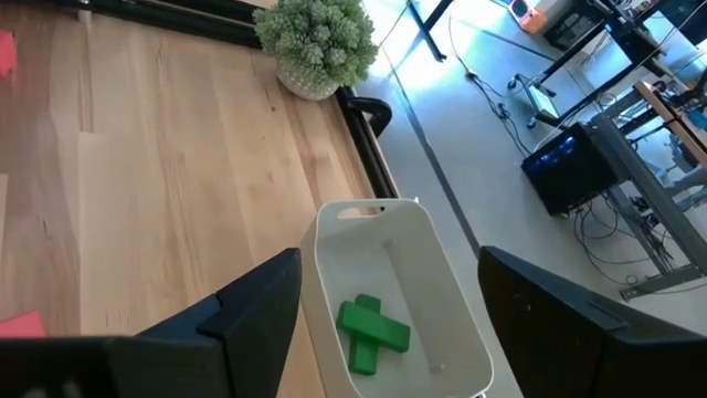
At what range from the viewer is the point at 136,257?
11.84 inches

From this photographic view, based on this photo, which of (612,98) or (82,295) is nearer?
(82,295)

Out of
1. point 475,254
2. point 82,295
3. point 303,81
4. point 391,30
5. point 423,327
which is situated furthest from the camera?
point 391,30

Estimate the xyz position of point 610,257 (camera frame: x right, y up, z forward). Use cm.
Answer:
(188.7, -43.3, 269.3)

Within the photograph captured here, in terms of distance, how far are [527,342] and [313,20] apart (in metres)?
0.424

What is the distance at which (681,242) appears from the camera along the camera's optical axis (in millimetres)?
2226

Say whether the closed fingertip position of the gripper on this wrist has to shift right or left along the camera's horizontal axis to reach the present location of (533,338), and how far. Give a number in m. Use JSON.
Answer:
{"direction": "right", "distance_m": 0.027}

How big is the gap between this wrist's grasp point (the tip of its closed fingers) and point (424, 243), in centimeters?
29.0

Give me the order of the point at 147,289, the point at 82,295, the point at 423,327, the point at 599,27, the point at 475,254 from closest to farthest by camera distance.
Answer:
the point at 82,295 → the point at 147,289 → the point at 423,327 → the point at 475,254 → the point at 599,27

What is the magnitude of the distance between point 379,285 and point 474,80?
3.196 meters

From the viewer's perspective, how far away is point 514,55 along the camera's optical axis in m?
4.162

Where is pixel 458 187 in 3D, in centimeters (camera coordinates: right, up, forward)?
(59.6, 7.6, 218.5)

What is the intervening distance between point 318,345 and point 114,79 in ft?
1.139

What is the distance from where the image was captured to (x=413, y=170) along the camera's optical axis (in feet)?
6.682

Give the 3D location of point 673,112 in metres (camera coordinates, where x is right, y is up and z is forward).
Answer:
(1.943, 0.545, 2.211)

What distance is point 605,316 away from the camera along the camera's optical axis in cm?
6.4

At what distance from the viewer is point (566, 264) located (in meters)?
2.337

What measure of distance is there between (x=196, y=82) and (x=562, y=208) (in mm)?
2705

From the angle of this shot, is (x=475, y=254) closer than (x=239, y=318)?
No

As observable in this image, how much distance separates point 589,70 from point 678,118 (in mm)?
2332

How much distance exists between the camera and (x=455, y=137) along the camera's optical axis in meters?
2.501

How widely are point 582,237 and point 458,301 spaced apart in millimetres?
2792

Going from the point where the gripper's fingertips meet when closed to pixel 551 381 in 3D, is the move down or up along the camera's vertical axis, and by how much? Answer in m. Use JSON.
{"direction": "down", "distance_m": 0.019}

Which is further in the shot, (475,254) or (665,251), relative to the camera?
(665,251)

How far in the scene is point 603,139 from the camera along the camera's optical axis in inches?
98.27

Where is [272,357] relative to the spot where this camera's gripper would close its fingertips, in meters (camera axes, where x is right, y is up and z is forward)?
(-0.031, -0.018, -0.027)

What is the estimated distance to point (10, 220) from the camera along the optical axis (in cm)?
26.9
